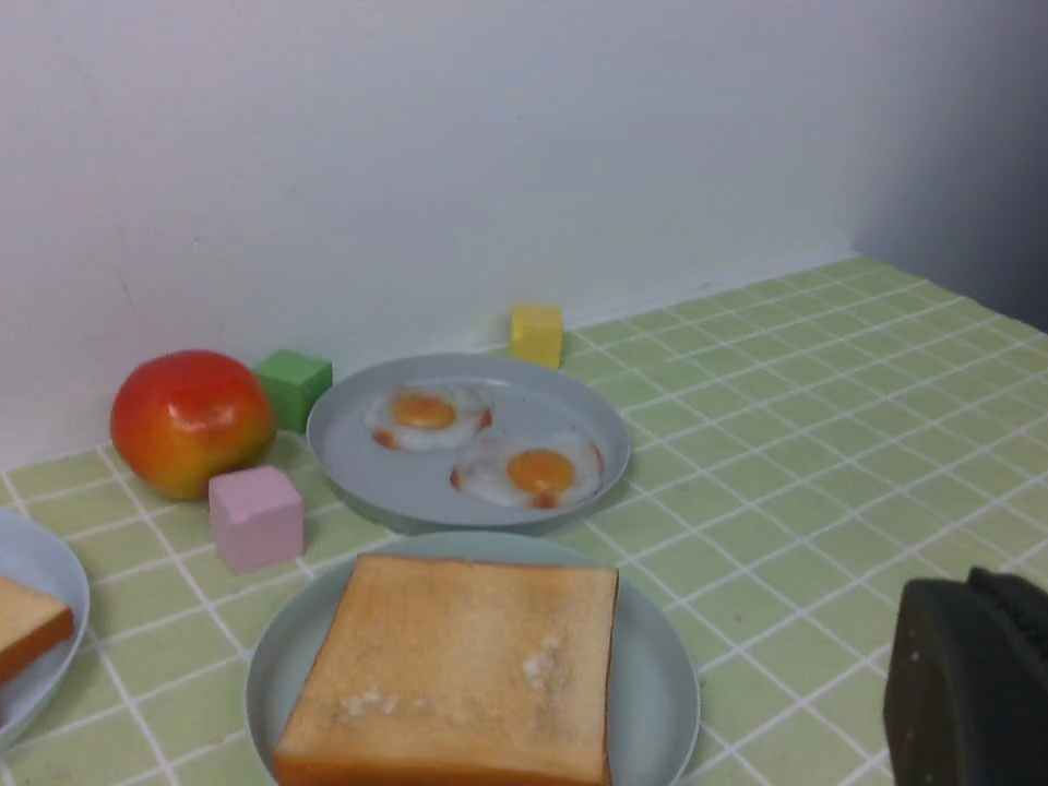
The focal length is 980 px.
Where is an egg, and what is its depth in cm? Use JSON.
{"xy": [524, 473], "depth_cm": 56.7}
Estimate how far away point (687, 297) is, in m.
0.846
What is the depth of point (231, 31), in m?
0.505
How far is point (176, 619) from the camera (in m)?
0.447
